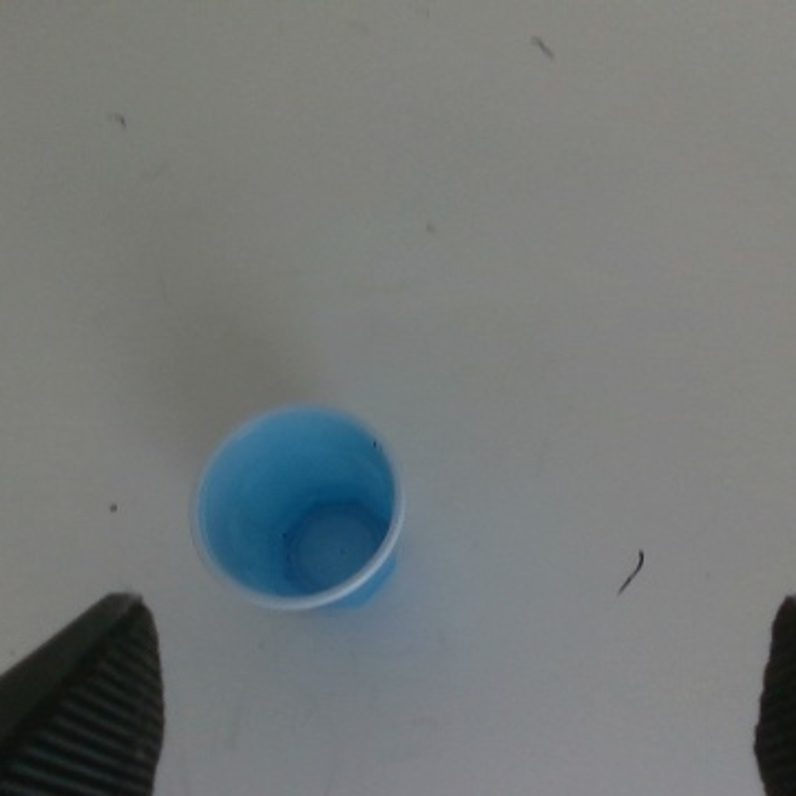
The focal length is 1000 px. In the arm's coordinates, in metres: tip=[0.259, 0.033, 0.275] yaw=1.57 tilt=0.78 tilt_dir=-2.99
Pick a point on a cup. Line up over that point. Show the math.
Cup: at (299, 505)
Going straight down, the gripper lands at: (538, 782)
Error right in the picture ≈ -0.092 m
Error up in the picture ≈ 0.105 m
Picture right, in the arm's axes = (cos(yaw), sin(yaw)) = (cos(1.57), sin(1.57)) = (0.001, 1.000)
Picture up, in the arm's axes = (-sin(yaw), cos(yaw)) = (-1.000, 0.001)
Move = error right · picture right + error up · picture up = -0.092 · (0.001, 1.000) + 0.105 · (-1.000, 0.001) = (-0.105, -0.092) m
Goal = tip + move = (0.259, 0.033) + (-0.105, -0.092) = (0.154, -0.059) m
Distance to move = √((-0.105)² + (-0.092)²) = 0.140 m
Lined up before moving (within 0.02 m)? 0.140 ≥ 0.02, so no
